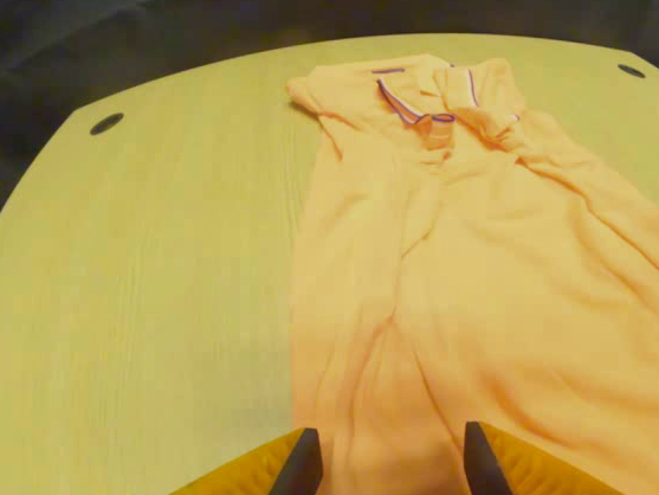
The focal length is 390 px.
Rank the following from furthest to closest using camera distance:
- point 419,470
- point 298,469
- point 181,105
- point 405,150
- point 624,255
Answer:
point 181,105 → point 405,150 → point 624,255 → point 419,470 → point 298,469

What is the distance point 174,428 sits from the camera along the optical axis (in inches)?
7.25

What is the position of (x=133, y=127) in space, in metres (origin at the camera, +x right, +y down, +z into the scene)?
(-0.271, -0.185, 0.440)

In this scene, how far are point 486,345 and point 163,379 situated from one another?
7.65 inches

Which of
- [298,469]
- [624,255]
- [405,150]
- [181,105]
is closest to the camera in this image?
[298,469]

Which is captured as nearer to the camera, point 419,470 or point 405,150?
point 419,470

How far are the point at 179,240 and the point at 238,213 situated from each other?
53mm

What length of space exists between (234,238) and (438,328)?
0.528 feet

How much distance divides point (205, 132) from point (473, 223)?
0.307m

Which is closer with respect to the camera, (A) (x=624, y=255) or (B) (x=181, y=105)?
(A) (x=624, y=255)

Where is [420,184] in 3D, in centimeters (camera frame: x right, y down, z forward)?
(6.7, -5.5, 27.6)

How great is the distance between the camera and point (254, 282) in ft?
0.801

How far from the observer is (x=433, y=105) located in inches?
14.14

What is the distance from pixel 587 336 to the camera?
0.592ft

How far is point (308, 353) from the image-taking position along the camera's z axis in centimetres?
20.4

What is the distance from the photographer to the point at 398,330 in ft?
0.666

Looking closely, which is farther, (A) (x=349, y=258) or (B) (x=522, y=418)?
(A) (x=349, y=258)

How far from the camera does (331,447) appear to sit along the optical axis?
165 millimetres

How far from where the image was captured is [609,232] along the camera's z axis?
226mm

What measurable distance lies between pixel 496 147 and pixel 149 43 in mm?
550

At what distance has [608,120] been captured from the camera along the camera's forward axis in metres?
0.338

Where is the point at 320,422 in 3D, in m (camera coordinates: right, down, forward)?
(-0.008, 0.101, 0.175)

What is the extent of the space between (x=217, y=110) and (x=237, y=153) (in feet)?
0.402
